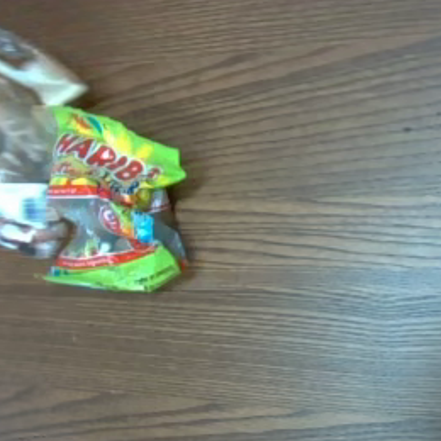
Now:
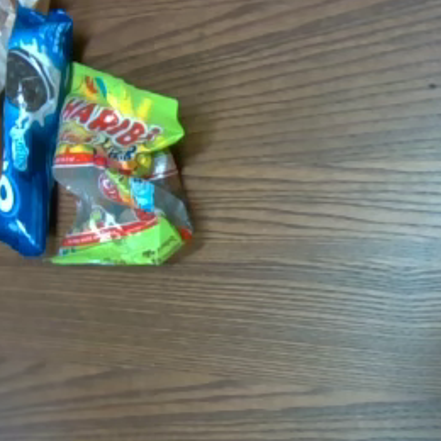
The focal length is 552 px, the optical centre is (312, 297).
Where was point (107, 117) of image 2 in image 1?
[104, 154]
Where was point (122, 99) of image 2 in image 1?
[120, 139]
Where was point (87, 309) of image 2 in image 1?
[77, 335]
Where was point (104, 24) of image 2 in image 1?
[105, 70]
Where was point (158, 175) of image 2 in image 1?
[155, 209]
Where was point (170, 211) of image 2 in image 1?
[167, 242]
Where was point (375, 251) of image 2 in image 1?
[355, 280]
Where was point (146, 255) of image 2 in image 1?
[139, 282]
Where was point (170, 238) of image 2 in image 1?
[167, 267]
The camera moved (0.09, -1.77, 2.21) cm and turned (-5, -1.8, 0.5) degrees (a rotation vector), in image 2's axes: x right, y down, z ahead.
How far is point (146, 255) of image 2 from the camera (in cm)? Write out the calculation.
Same point in image 1: (139, 282)
Lens distortion: small
With the camera's turn undone = (139, 282) rotated by (5, 1.8, -0.5) degrees = (157, 235)
Shift in y = 235 - 255 = -20 px
Pixels from centre = 235 - 297 = -62 px
Depth = (focal length * move down - pixels from centre * move ahead) / shift = (552 * (-1.77) - (-62) * 2.21) / (-20) = (-977.04 - (-137.02)) / (-20) = -840.02 / (-20) = 42.0 cm
